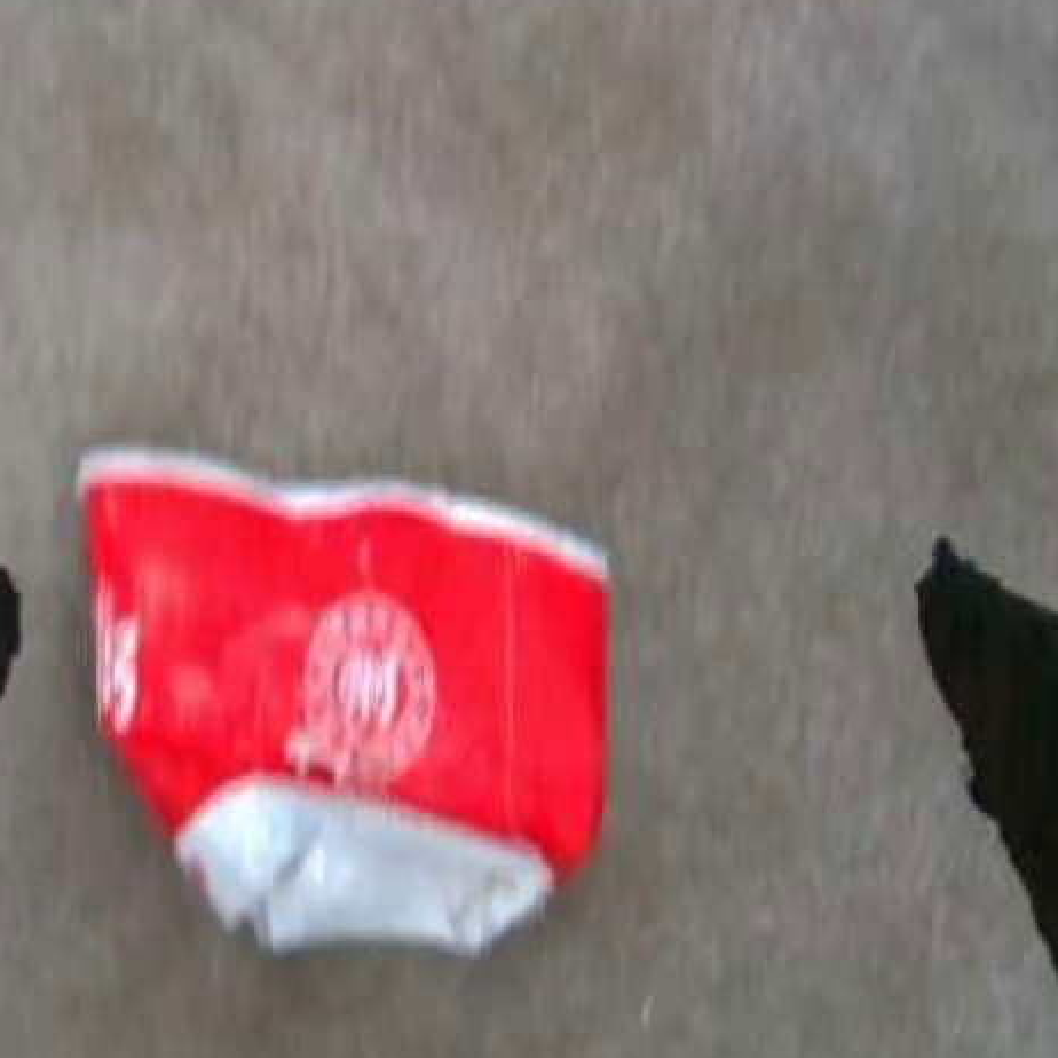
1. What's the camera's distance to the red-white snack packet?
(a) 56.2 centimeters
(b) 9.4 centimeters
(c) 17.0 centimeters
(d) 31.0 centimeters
d
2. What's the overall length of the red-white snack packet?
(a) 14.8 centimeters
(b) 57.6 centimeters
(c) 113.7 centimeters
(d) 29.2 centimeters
a
